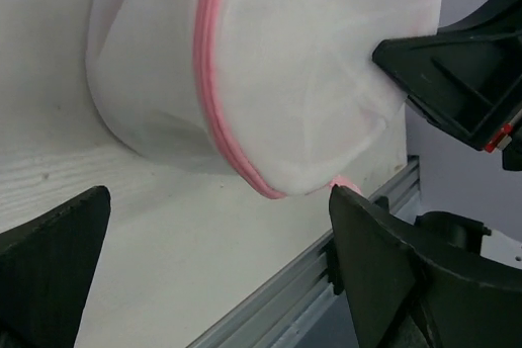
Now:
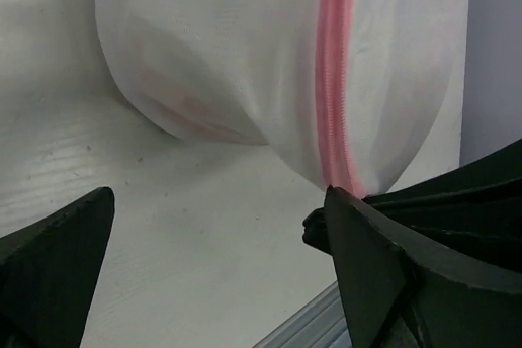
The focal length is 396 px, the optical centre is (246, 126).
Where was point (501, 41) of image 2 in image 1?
hidden
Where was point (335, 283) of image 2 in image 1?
[300, 256]
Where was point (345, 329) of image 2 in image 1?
[313, 301]
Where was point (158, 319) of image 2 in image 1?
[133, 279]
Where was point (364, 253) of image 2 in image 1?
on the gripper
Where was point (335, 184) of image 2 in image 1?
on the gripper
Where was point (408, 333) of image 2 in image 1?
on the gripper
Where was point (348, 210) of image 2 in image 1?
on the gripper
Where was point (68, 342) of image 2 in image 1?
on the gripper
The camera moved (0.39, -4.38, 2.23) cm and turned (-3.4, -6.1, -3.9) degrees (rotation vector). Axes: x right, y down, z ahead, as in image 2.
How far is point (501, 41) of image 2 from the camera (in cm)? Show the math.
In image 1: hidden, so can't triangulate
Depth by eye ≈ 65.2 cm
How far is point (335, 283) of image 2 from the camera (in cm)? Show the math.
In image 1: (300, 256)
Lens distortion: small
With the camera's turn undone = (300, 256) rotated by (3.4, 6.1, 3.9) degrees = (334, 237)
Disparity in y = 237 - 283 = -46 px
Pixels from centre = 237 - 126 = 111 px
Depth = (focal length × move down - pixels from centre × move ahead) / disparity = (396 × (-4.38) - 111 × 2.23) / (-46) = (-1734.48 - 247.53) / (-46) = -1982.01 / (-46) = 43.1 cm
